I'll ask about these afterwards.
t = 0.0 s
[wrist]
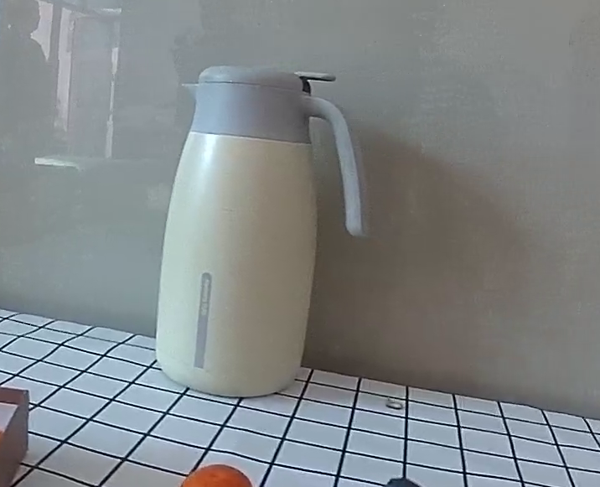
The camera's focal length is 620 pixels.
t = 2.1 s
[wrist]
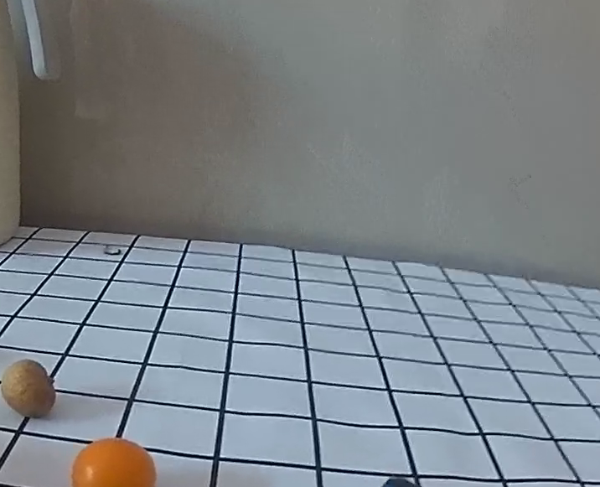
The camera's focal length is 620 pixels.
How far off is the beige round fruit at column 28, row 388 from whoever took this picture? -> 270 mm
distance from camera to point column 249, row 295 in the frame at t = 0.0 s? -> 508 mm
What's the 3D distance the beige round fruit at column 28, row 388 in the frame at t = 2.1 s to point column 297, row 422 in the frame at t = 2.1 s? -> 137 mm
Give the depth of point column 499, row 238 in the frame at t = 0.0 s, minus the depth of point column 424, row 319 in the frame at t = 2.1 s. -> 123 mm
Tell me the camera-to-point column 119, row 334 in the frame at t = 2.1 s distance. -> 380 mm
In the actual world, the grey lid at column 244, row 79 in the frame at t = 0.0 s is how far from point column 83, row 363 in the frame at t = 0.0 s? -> 296 mm
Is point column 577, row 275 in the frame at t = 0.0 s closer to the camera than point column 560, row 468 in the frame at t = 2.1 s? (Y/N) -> N
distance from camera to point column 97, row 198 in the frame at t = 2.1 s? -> 583 mm
